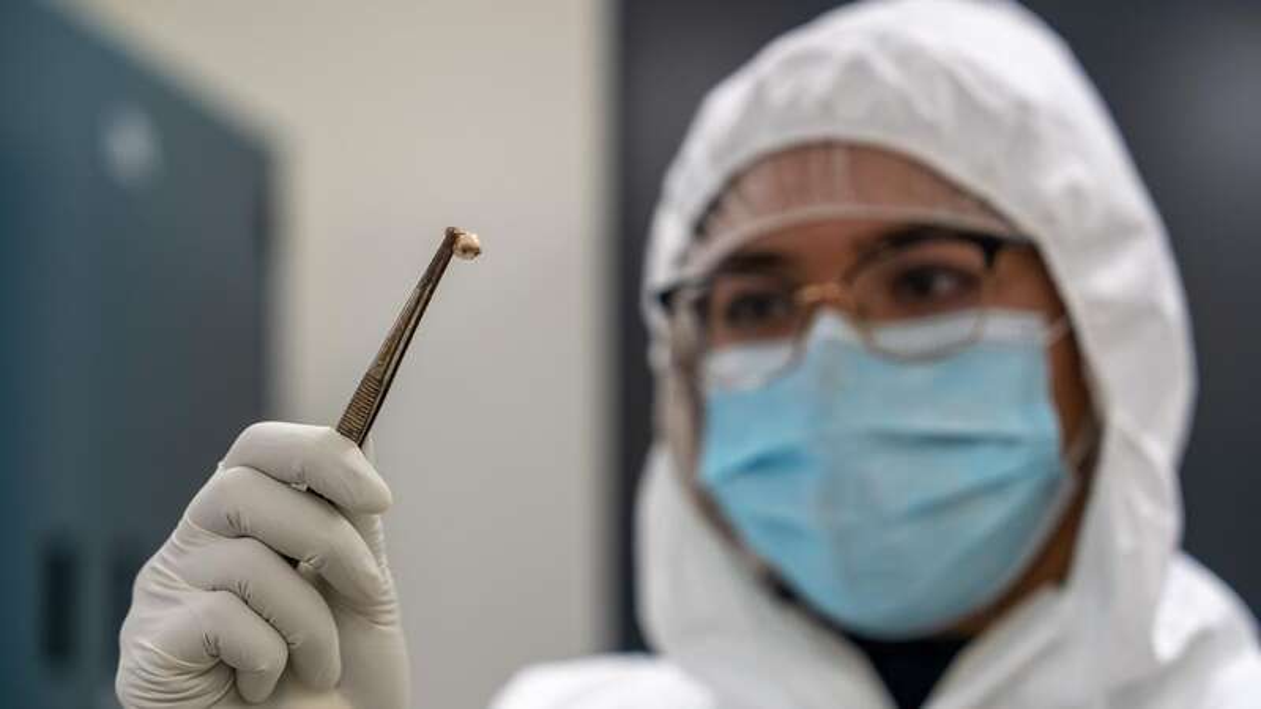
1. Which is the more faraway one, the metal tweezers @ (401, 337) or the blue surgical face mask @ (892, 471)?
blue surgical face mask
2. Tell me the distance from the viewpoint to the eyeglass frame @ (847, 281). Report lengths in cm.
78.5
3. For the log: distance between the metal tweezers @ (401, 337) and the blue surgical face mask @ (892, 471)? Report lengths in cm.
29.9
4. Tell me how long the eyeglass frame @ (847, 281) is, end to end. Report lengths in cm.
13.9
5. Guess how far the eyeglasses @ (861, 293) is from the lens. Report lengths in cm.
78.7
